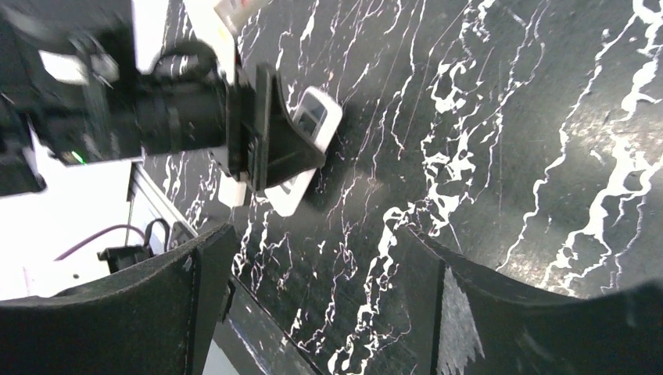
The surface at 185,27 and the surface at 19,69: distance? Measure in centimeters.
45.8 centimeters.
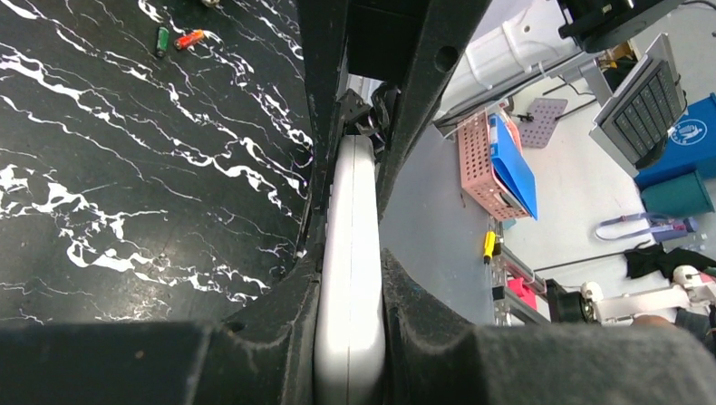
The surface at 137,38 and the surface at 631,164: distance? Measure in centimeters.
104.4 centimeters.
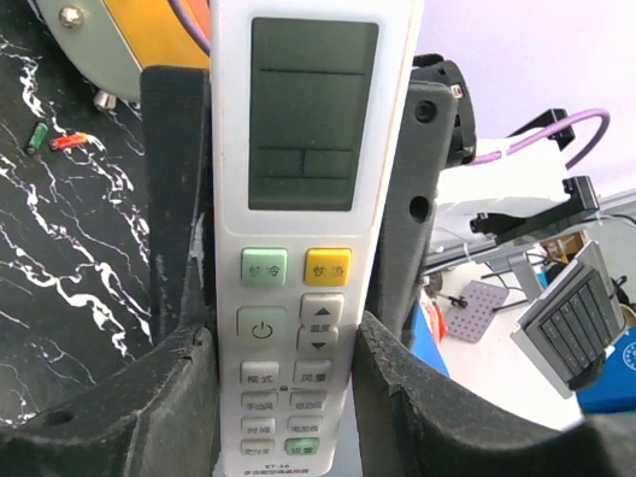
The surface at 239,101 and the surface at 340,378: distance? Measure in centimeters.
8.0 centimeters.
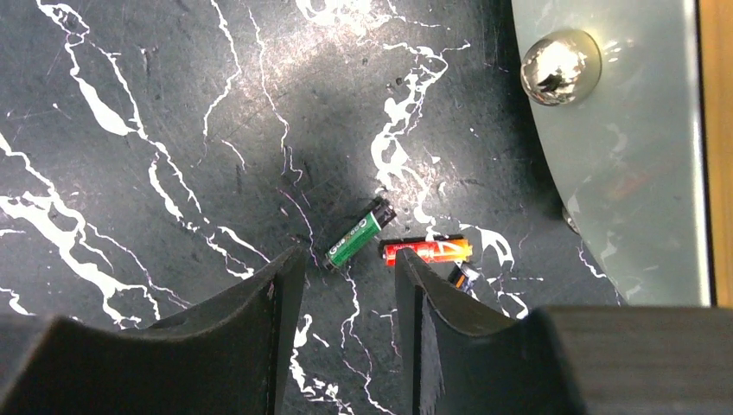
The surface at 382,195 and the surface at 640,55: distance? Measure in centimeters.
11.4 centimeters.
